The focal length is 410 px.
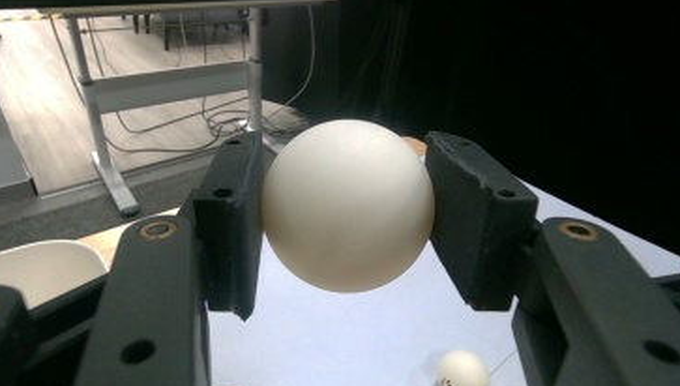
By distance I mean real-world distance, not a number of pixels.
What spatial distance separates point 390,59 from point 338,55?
13.70 inches

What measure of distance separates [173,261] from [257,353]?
0.31 metres

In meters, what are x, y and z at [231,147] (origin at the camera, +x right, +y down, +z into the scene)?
(-0.028, -0.012, 0.104)

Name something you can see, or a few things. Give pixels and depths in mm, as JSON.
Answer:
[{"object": "white ball", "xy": [349, 205], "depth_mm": 98}, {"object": "white bin", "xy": [6, 265], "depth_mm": 220}]

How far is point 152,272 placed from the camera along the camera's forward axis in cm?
6.5

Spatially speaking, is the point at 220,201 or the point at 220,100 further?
the point at 220,100

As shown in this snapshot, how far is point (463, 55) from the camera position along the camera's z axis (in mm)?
1529

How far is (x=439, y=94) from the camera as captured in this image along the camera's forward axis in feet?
5.43

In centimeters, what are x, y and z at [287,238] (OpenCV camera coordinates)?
(-1.3, 1.2, 10.2)

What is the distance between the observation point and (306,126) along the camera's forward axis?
236.7cm

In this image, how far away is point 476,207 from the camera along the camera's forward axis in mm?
88

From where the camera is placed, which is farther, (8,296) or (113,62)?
(113,62)

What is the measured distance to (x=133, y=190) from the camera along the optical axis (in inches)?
66.14

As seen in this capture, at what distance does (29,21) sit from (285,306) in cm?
483.6

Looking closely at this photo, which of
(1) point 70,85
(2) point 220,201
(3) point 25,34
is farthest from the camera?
(3) point 25,34

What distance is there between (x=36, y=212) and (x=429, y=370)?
166.9 centimetres

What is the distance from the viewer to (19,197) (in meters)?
1.53

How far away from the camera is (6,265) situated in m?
0.22
